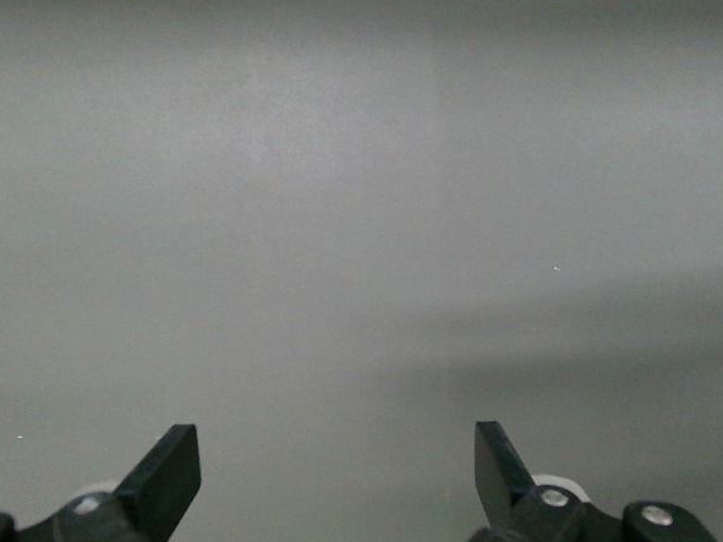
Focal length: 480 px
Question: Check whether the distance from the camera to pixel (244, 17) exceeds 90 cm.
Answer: No

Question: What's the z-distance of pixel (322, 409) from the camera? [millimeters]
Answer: Around 604 mm

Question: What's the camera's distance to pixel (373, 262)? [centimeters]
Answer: Around 57.3 cm

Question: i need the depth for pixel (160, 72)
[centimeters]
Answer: Around 55.3 cm

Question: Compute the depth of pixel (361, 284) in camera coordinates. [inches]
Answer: Around 22.8 in

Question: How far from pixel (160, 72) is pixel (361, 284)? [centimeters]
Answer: Around 34.1 cm

